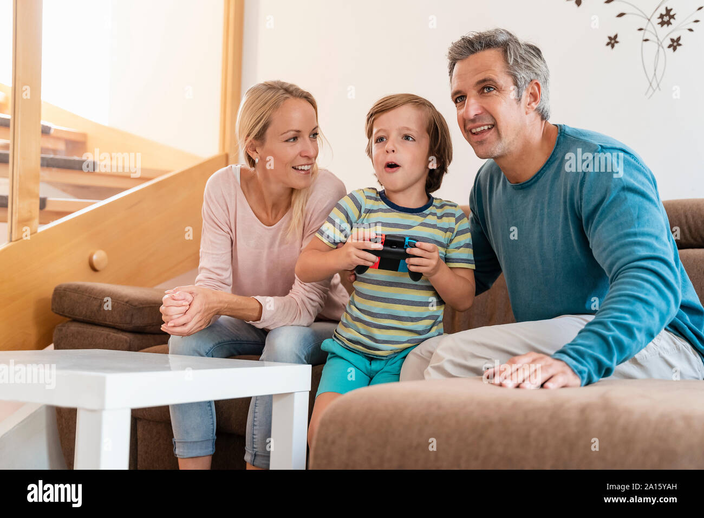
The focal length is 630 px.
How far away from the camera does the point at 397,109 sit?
1.43 m

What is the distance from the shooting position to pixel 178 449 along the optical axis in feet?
4.62

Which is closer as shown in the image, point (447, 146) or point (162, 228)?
point (447, 146)

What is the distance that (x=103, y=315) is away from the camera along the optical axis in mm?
1843

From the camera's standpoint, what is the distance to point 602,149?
1243 millimetres

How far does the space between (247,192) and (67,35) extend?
1166 mm

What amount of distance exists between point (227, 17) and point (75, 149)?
1112 mm

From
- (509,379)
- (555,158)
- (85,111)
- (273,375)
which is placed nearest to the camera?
(509,379)

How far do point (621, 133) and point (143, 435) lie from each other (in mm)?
1803

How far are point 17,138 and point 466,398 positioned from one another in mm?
1992

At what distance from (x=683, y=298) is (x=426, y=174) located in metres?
0.60

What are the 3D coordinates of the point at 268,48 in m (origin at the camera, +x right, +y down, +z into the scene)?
(-0.41, -1.03, 3.09)

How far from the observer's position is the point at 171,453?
5.56 feet

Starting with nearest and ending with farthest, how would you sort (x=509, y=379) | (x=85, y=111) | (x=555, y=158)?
(x=509, y=379) → (x=555, y=158) → (x=85, y=111)

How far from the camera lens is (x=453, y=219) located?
4.74ft

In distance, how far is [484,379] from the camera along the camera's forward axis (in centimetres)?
88

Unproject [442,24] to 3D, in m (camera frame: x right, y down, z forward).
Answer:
(0.37, -0.97, 2.61)

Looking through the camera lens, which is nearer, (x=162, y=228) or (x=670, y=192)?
(x=670, y=192)

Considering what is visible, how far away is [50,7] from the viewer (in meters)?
2.24

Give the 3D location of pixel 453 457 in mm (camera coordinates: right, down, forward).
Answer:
(107, 210, 667)

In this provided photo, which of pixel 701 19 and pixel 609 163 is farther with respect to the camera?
pixel 701 19

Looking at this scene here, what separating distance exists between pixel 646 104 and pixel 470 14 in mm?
797

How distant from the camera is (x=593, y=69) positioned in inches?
87.4
